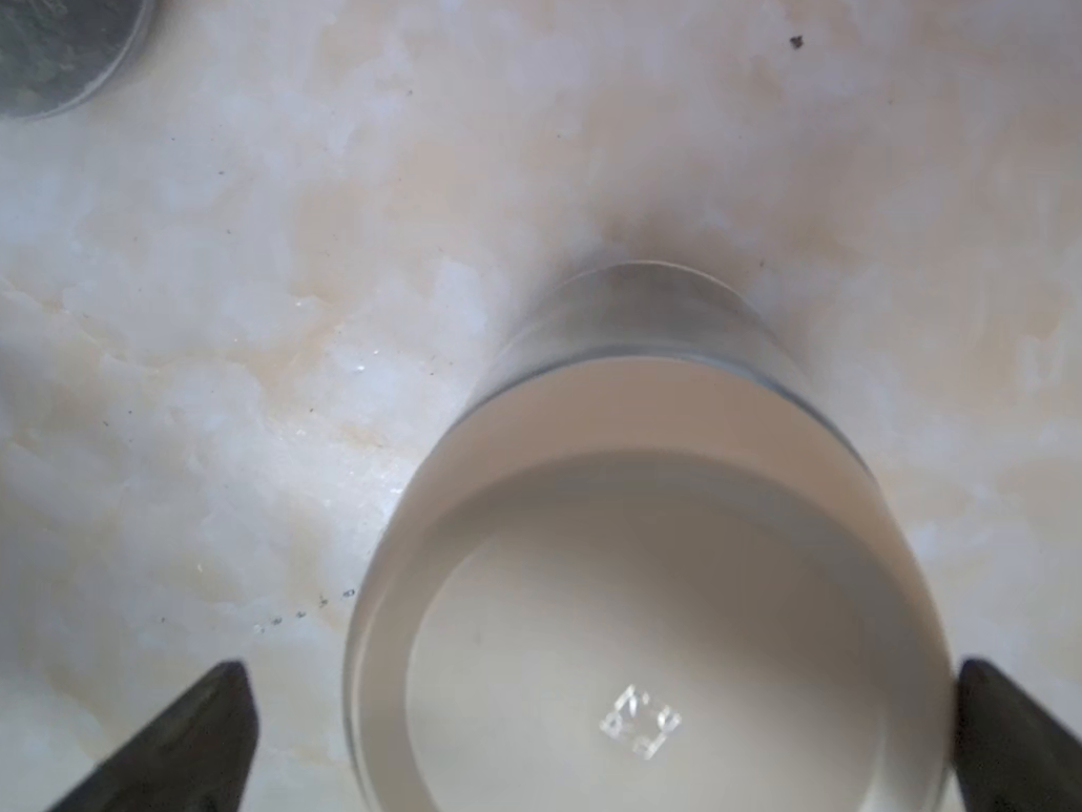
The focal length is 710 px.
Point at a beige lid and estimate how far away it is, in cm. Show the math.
Pixel: (654, 673)
Edges: (352, 661), (947, 661)
Span in the image = 947 - 352 = 595 px
Real span ≈ 7.5 cm
Distance from the camera = focal length × real span / span in the image = 710 × 7.5 / 595 = 8.9 cm
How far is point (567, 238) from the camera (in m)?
0.195
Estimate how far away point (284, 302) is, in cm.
20.3
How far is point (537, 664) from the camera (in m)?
0.088
